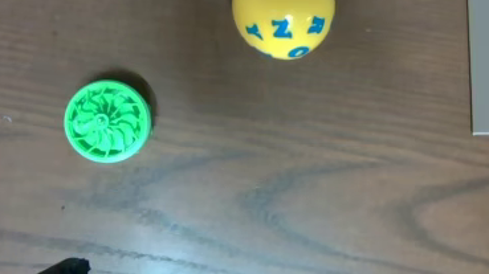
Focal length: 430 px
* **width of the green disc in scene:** 2.0 inches
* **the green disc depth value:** 10.5 inches
